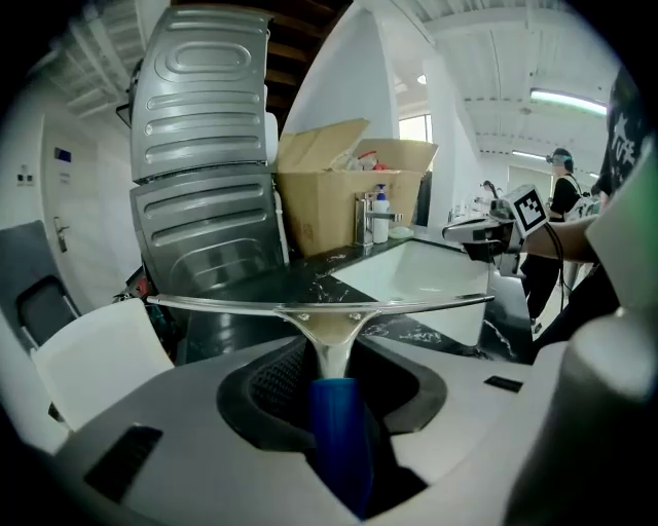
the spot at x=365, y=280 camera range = 46.2 cm.
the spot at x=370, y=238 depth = 51.9 cm.
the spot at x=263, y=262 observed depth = 63.4 cm.
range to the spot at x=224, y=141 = 39.0 cm.
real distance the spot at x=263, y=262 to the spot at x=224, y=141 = 48.8 cm.
